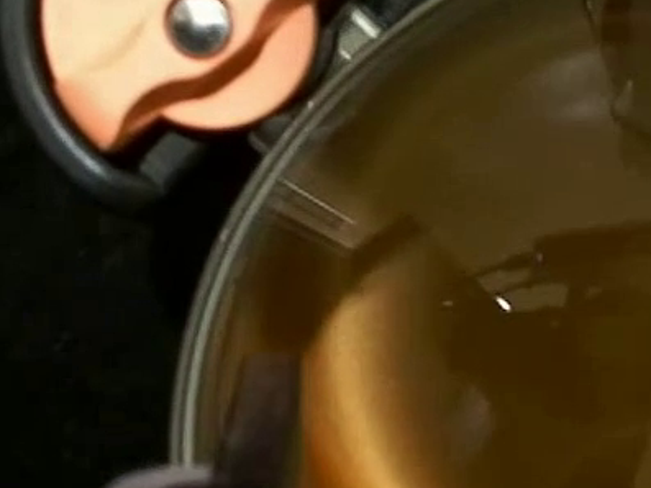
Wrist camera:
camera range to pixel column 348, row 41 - 22.7 cm
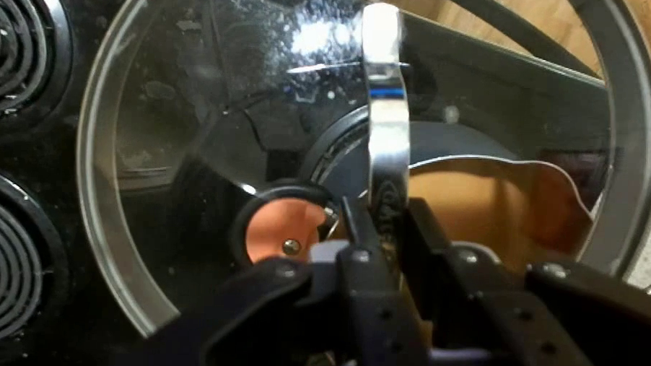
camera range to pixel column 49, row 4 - 45.1 cm
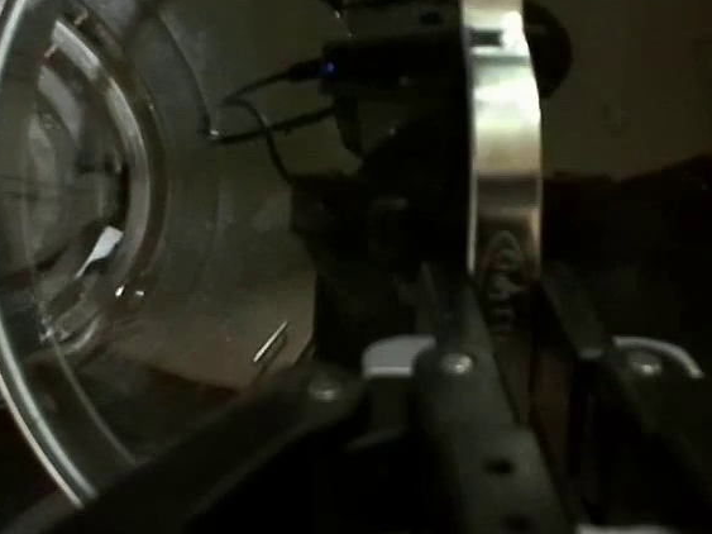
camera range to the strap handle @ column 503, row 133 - 16.6 cm
